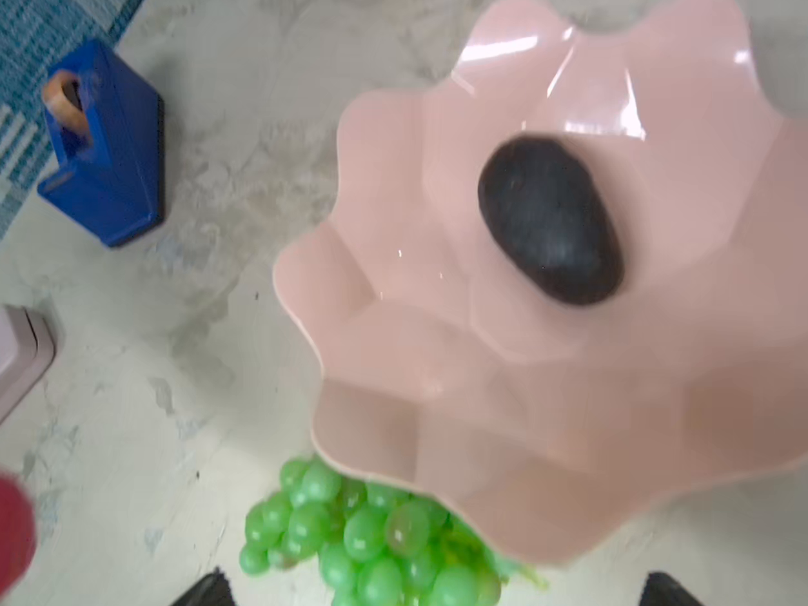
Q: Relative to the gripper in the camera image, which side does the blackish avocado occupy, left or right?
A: Right.
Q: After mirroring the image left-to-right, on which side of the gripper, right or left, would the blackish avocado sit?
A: Left.
